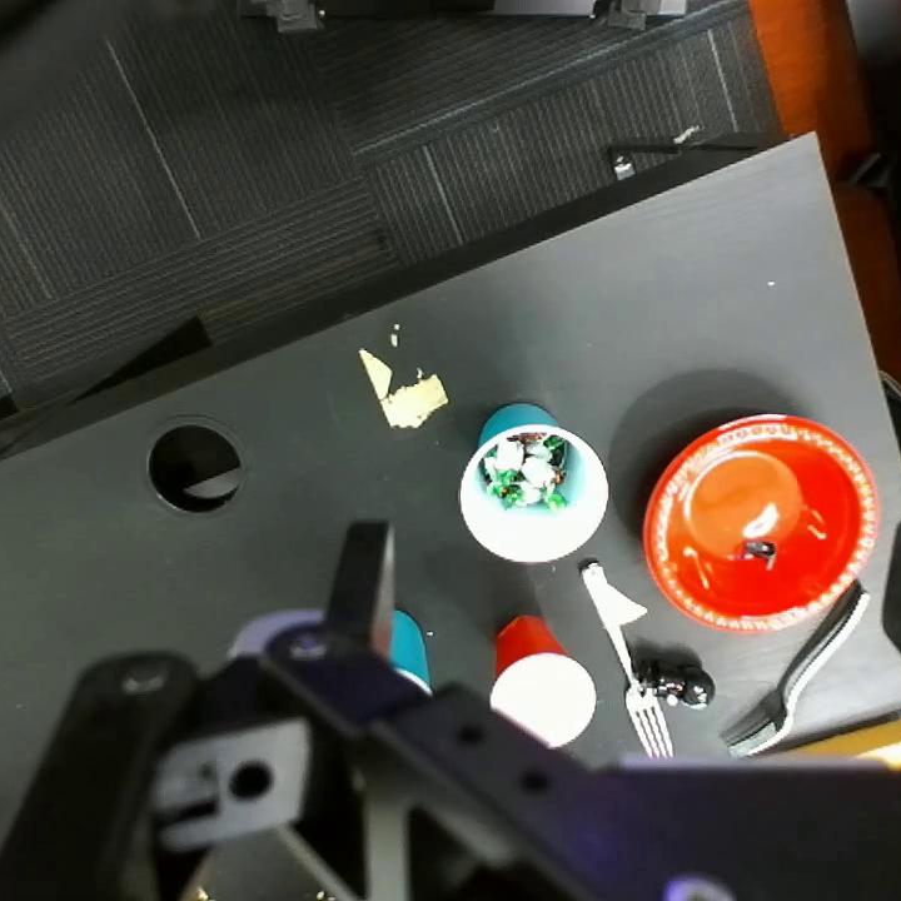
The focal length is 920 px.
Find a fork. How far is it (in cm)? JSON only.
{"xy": [621, 611], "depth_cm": 77.4}
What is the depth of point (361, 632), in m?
0.12
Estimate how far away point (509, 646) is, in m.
0.71
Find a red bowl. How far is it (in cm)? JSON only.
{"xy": [765, 498], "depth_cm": 75.4}
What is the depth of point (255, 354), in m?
0.70
